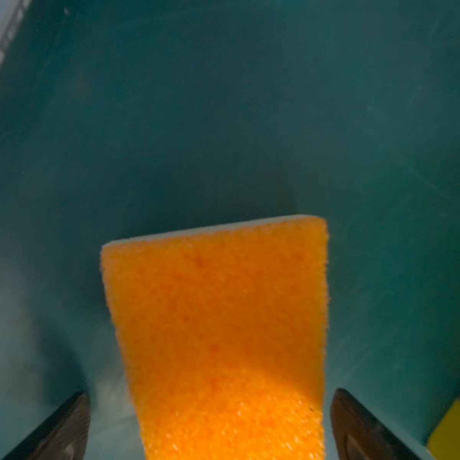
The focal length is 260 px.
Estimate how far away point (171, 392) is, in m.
0.082
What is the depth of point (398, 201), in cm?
11.0
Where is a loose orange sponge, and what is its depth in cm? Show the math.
Location: (217, 318)
Edge pixels: (117, 337), (326, 337)
Size in the image = 326 − 117 = 209 px
Physical size ≈ 6.8 cm
Distance = focal length × physical size ÷ size in the image = 260 × 6.8 ÷ 209 = 8.5 cm
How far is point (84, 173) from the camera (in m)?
0.083
